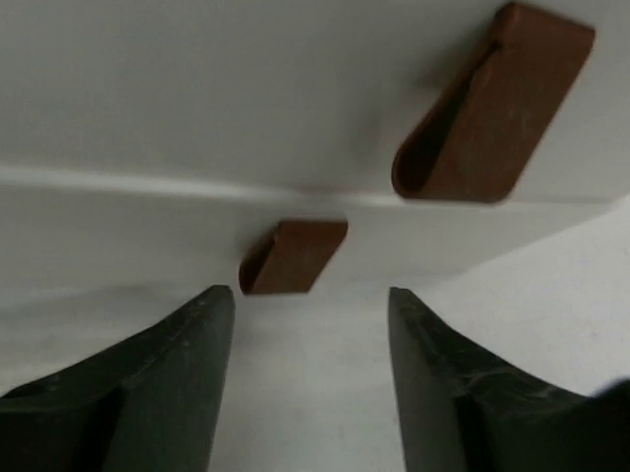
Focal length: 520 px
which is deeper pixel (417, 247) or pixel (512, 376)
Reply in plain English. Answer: Probably pixel (417, 247).
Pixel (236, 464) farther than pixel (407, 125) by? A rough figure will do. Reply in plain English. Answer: Around 6 centimetres deeper.
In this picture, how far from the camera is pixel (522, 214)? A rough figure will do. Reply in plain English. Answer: About 18 centimetres from the camera.
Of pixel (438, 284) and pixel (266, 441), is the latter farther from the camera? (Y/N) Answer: N
